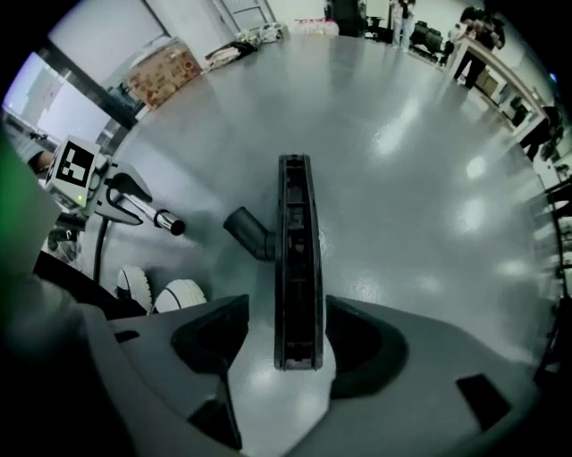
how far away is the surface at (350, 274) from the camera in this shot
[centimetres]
It's roughly 19 cm from the lens.

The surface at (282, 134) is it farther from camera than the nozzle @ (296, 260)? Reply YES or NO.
YES

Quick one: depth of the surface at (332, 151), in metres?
Close to 0.23 m.

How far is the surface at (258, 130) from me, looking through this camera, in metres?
Its depth is about 0.29 m.

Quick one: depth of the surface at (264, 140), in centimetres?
About 27 cm from the camera.

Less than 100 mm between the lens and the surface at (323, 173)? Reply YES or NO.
NO

